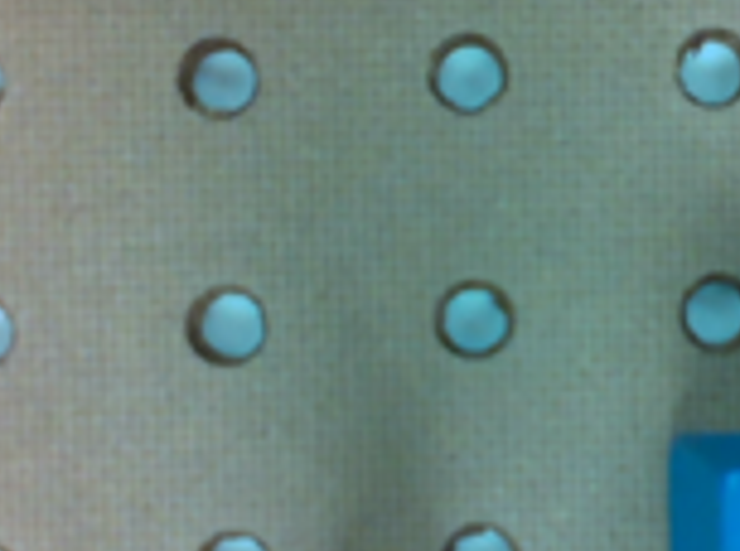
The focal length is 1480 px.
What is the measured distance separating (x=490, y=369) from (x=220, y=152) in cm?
3.5

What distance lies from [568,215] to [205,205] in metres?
0.037

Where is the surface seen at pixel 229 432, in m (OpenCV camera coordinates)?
(-0.014, 0.016, 0.154)

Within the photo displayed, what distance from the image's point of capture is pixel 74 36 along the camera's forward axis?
0.155 meters

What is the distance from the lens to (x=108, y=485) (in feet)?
0.509

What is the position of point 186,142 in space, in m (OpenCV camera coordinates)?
(-0.019, -0.014, 0.154)

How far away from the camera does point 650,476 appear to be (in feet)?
0.496

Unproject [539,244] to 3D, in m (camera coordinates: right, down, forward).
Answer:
(0.017, -0.003, 0.152)

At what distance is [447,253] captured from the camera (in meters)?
0.152

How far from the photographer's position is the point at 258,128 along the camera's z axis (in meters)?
0.153

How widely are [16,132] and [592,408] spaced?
0.065 metres

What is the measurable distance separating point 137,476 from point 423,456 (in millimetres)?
29

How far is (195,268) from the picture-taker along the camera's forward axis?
0.154 m

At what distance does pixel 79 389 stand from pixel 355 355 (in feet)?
0.092

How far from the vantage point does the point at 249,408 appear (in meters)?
0.154

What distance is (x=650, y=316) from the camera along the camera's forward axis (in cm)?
15.1

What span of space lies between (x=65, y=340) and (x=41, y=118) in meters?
0.023

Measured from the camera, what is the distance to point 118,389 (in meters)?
0.155
